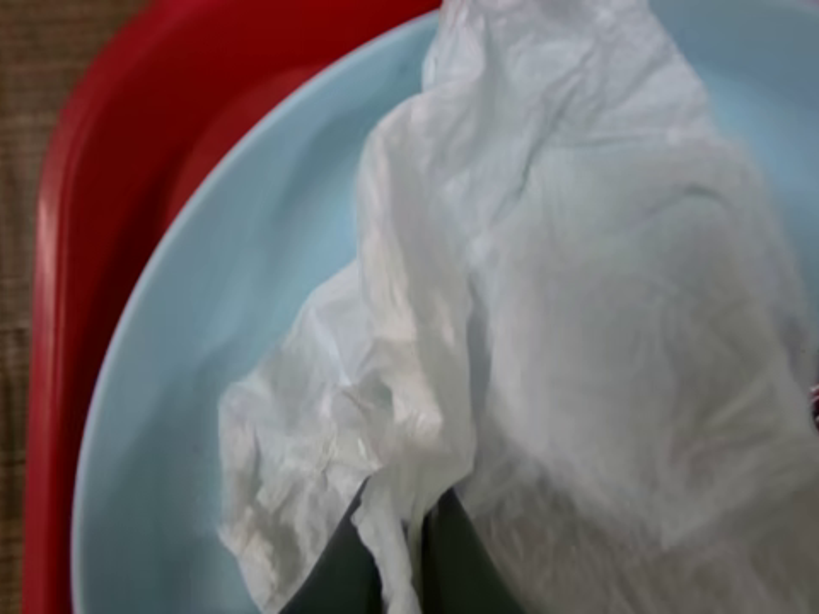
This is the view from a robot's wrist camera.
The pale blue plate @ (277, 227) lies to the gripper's left.
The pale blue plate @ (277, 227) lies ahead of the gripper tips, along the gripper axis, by 2 cm.
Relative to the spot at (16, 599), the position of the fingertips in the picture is higher.
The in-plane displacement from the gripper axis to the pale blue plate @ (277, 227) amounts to 2 cm to the left and 4 cm up.
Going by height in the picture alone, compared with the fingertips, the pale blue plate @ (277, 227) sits higher.
